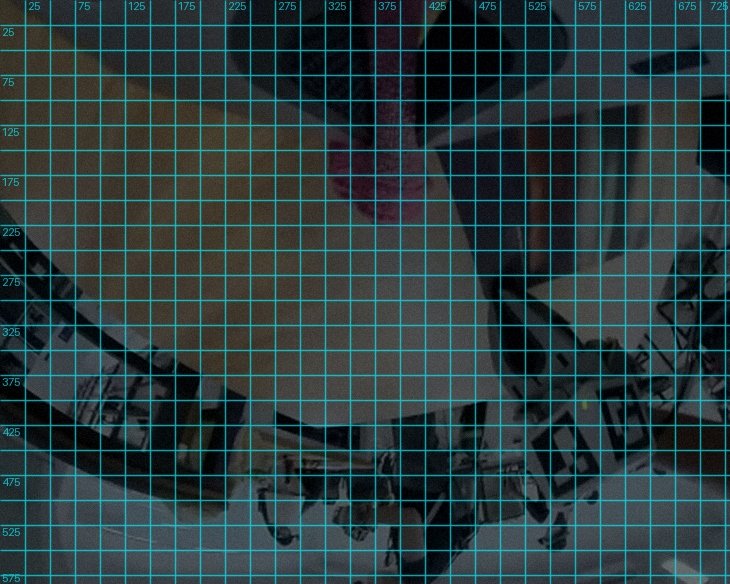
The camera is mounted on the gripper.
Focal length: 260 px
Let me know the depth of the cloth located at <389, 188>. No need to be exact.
The camera is 10 centimetres from the cloth located at <389, 188>.
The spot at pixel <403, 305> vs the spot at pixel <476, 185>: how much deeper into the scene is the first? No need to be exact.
It's 11 centimetres farther away.
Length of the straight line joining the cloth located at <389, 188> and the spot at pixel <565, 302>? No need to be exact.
Somewhere around 29 centimetres.
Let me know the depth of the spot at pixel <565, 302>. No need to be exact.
Around 26 centimetres.
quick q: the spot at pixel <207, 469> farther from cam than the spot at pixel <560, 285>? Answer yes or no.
yes
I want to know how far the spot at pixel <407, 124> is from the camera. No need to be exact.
That's 8 centimetres.
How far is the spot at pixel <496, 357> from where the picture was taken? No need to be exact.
Roughly 24 centimetres from the viewpoint.
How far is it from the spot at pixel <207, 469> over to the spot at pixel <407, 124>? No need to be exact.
76 centimetres
